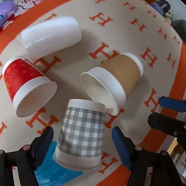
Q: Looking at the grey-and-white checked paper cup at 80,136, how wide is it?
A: 5.7 cm.
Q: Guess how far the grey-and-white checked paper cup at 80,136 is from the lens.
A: 10.8 cm.
